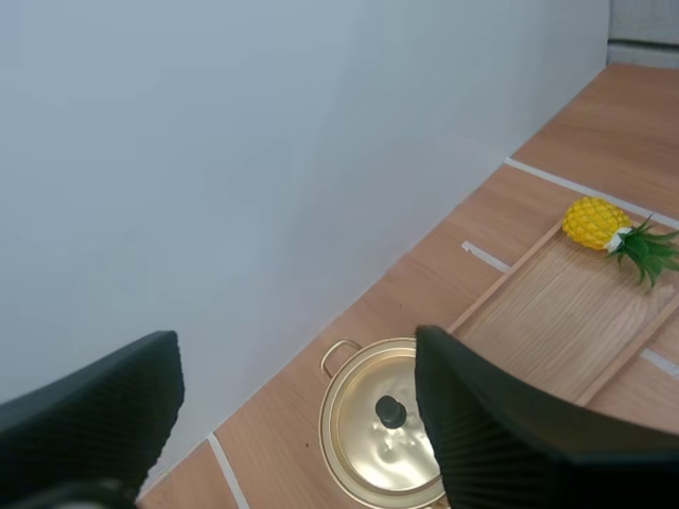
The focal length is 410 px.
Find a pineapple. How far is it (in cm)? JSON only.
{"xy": [595, 223], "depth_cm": 46.9}
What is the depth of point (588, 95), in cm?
67.7
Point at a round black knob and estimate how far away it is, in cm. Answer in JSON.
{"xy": [393, 414], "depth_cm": 39.5}
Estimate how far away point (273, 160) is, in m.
0.429
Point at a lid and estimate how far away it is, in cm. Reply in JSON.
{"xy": [376, 448], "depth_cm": 40.8}
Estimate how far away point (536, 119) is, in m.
0.659
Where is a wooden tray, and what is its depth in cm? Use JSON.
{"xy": [567, 317], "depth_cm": 47.2}
